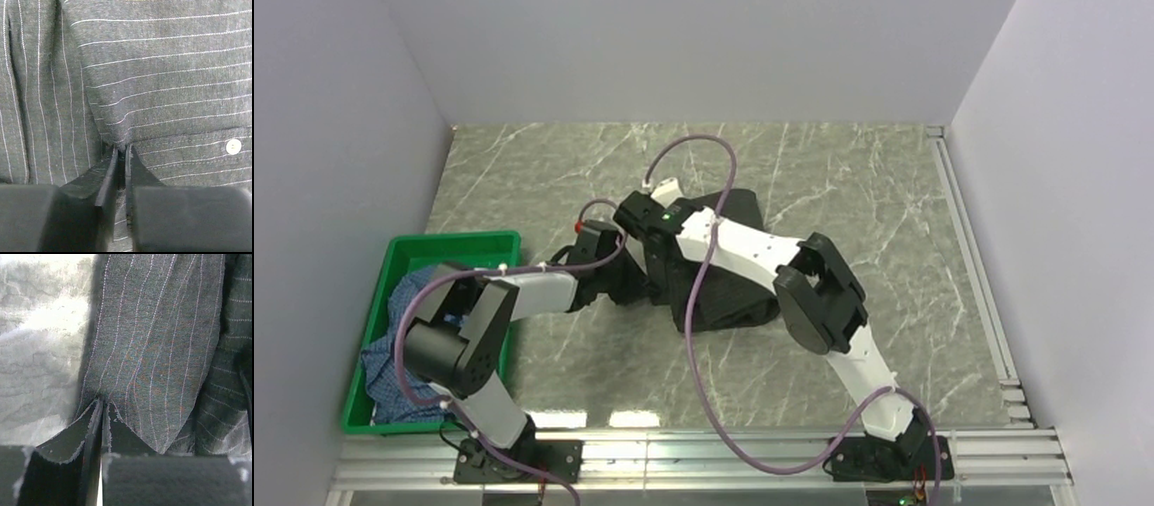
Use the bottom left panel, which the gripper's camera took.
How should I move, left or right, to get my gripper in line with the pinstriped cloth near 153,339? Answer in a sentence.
For alignment with the pinstriped cloth near 153,339, the direction of travel is right.

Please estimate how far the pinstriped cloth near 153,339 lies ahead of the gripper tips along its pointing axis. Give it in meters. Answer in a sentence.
The remaining forward travel before the fingers are even with the pinstriped cloth near 153,339 is 0.026 m.

